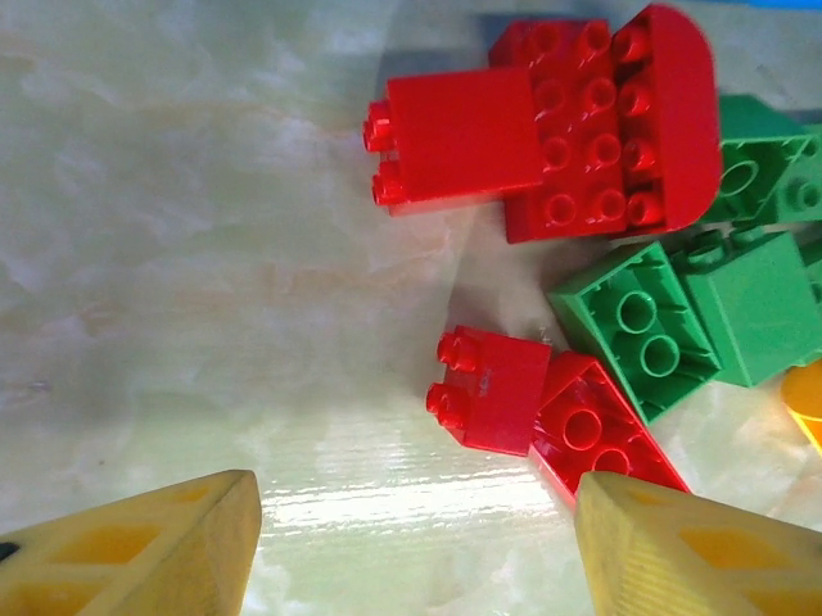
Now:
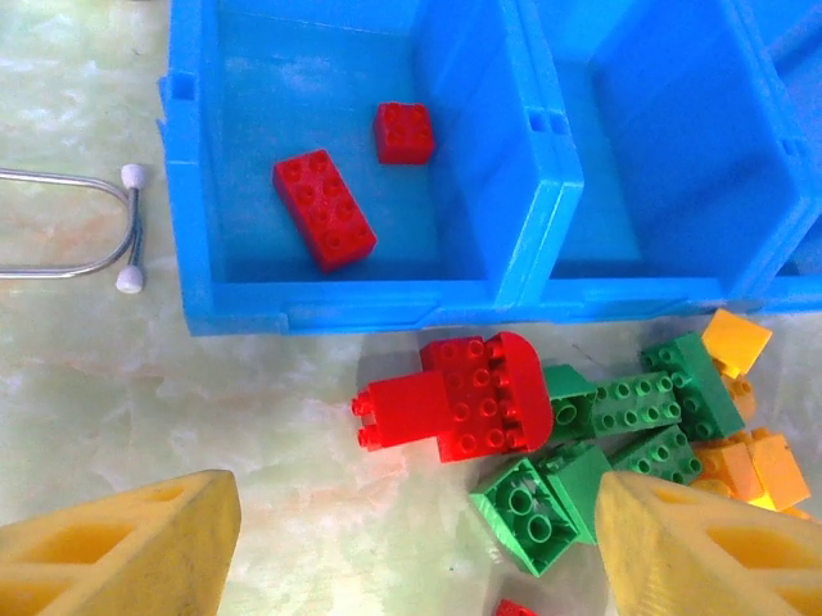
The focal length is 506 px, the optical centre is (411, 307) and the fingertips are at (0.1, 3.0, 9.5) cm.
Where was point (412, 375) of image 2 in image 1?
[475, 71]
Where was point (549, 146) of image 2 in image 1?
out of view
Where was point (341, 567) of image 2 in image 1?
[339, 385]
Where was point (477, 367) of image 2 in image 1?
[594, 75]
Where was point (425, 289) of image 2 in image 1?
out of view
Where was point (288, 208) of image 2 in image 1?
out of view
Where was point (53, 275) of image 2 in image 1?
out of view
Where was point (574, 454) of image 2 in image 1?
[741, 247]
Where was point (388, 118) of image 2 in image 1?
out of view
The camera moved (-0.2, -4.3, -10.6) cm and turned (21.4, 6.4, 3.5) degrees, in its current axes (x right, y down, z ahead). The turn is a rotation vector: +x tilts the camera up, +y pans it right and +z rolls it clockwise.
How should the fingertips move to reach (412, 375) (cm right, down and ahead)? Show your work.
In image 1: (475, 71)
Lens distortion: small
With the camera's turn undone = (475, 71) rotated by (-21.4, -6.4, -3.5) degrees = (407, 275)
Disparity in y = 275 − 375 = -100 px
Pixels from centre = 275 − 307 = -32 px
Depth = (focal length × move down − pixels from centre × move ahead) ÷ disparity = (506 × (-4.3) − (-32) × (-10.6)) ÷ (-100) = (-2175.8 − 339.2) ÷ (-100) = -2515 ÷ (-100) = 25.1 cm
Right of the camera = (x − centre x) × depth ÷ focal length = (412 − 411) × 25.1 ÷ 506 = 0.0 cm
Down from the camera = (y − centre y) × depth ÷ focal length = (375 − 307) × 25.1 ÷ 506 = 3.4 cm
From the fingertips = (right, down, depth) − fingertips = (0.0, 3.4, 25.1) − (0.1, 3.0, 9.5) = (-0.1, 0.4, 15.6) cm
Between the fingers? no
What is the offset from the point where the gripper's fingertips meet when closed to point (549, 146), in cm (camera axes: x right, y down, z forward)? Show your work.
In image 1: out of view, so can't triangulate
Depth ≈ 21.6 cm
Right of the camera = (x − centre x) × depth ÷ focal length = (549 − 411) × 21.6 ÷ 506 = 5.9 cm
Down from the camera = (y − centre y) × depth ÷ focal length = (146 − 307) × 21.6 ÷ 506 = -6.9 cm
From the fingertips = (right, down, depth) − fingertips = (5.9, -6.9, 21.6) − (0.1, 3.0, 9.5) = (5.8, -9.9, 12.1) cm
Between the fingers? no
